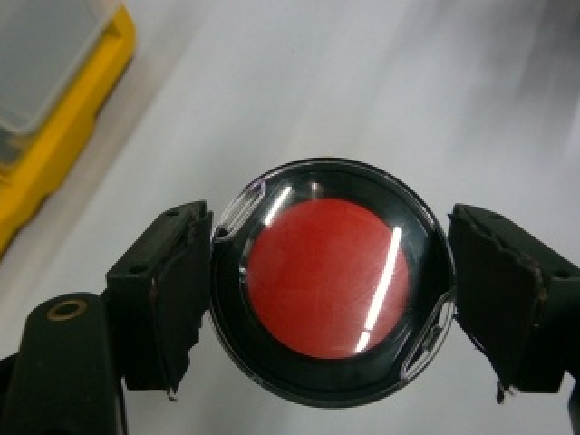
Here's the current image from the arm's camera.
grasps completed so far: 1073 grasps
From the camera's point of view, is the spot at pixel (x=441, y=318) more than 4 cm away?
yep
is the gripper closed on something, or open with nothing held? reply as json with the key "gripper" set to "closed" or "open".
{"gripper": "closed"}
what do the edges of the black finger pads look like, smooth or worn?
they look worn, with ragged, torn bits along the edges.
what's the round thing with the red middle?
it looks like a small round case with a clear, shiny lid, maybe an ink pad.
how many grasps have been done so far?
1073 grasps have been completed so far.
